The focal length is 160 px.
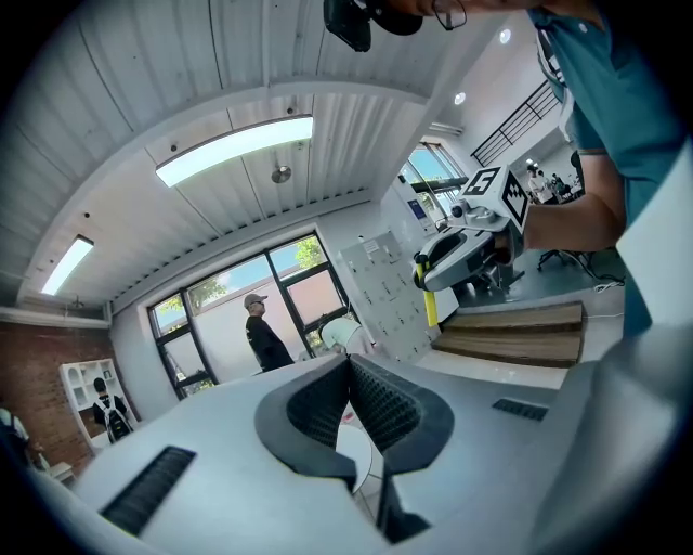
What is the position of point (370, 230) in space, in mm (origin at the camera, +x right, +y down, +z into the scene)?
(512, -945, 3403)

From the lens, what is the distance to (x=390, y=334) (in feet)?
8.022

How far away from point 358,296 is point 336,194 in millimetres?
2120

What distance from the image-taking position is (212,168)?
1349mm

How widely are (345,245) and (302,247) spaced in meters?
0.912

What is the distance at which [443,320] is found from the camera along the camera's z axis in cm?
268.0

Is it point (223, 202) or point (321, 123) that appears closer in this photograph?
point (321, 123)

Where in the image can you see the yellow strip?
(429, 309)

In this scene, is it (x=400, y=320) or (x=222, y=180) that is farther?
(x=400, y=320)

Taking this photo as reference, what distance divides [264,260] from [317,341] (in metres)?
1.913

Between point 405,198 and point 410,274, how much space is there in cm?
227.3

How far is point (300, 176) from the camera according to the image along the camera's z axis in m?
2.251

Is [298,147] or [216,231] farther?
[216,231]

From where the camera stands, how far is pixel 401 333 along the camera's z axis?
2.486m

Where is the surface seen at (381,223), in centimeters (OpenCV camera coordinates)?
(77.4, -112.9, 350.5)

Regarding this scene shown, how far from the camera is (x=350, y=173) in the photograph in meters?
2.723

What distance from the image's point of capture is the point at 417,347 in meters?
2.495

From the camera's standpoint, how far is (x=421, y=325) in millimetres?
2603
